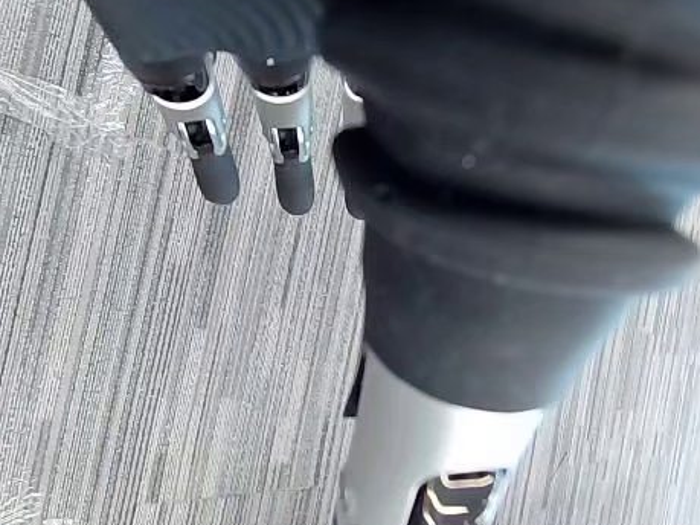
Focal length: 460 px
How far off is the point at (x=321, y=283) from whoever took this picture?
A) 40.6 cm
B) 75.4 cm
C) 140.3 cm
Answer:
B)
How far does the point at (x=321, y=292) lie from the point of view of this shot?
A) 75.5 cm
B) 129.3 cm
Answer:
A)
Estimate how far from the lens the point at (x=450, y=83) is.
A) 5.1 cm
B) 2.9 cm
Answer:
A)
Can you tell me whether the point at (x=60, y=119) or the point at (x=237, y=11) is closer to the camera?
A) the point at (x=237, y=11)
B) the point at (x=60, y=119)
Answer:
A)
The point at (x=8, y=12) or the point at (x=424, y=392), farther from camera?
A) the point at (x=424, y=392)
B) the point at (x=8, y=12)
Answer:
B)
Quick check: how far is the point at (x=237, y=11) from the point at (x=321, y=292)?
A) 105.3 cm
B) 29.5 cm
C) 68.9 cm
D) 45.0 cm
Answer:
C)
